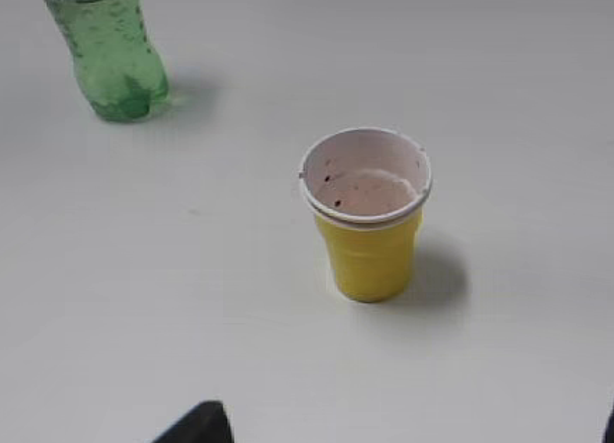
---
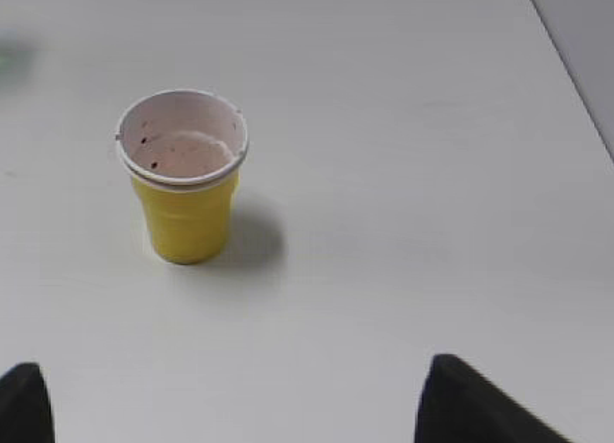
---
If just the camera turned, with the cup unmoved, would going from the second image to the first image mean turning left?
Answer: yes
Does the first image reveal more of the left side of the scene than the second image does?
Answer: yes
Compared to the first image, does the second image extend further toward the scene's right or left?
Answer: right
